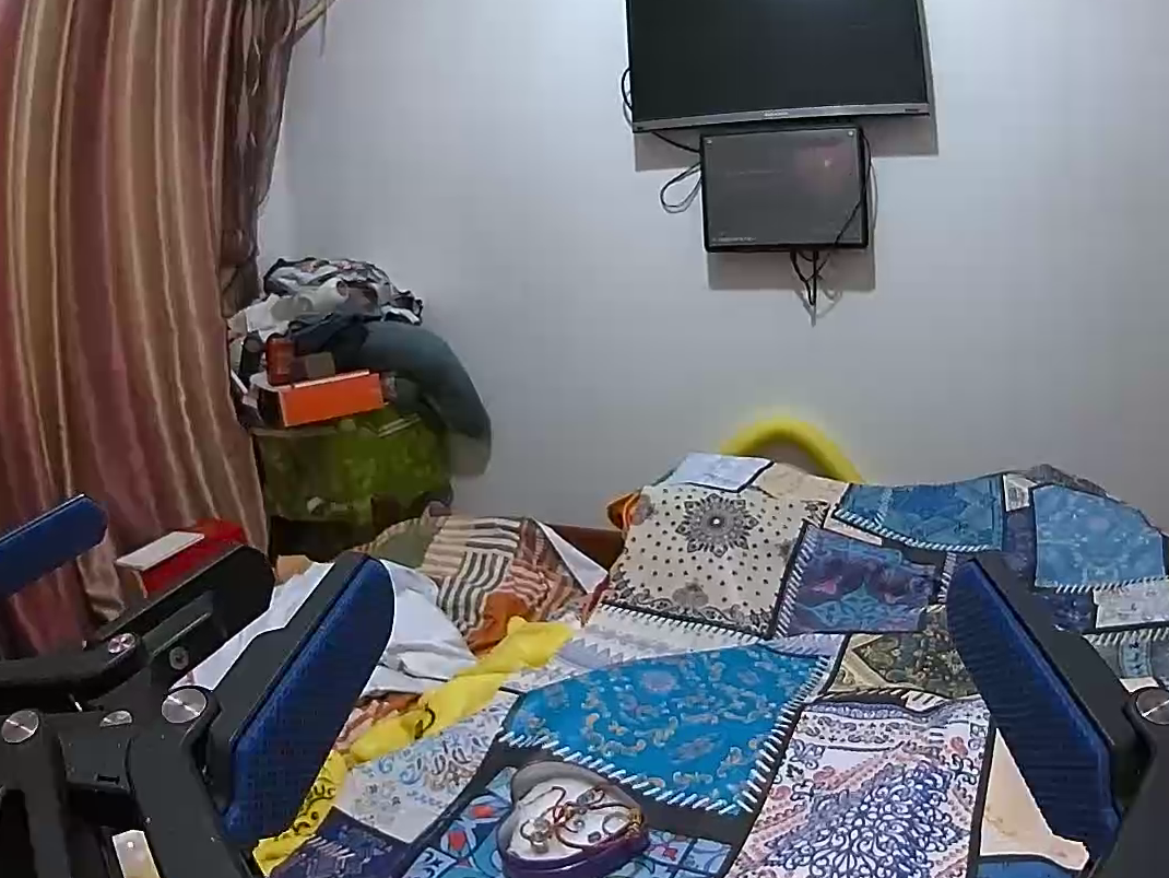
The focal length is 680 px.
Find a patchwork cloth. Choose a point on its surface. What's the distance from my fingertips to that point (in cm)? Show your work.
Where the fingertips would meet: at (668, 563), depth ≈ 12.9 cm
Patchwork cloth: at (706, 552), depth ≈ 83.3 cm
Ahead = object depth − fingertip depth = 83.3 − 12.9 = 70.4 cm
Right of the fingertips ≈ 5.3 cm
Down from the fingertips ≈ 18.5 cm
Distance = √(ahead² + right² + down²) = √(70.4² + 5.3² + 18.5²) = 73.0 cm
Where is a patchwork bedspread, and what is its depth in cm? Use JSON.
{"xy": [851, 868], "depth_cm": 30.3}
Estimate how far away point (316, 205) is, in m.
2.05
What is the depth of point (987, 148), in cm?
140.7
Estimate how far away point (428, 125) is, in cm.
186.7
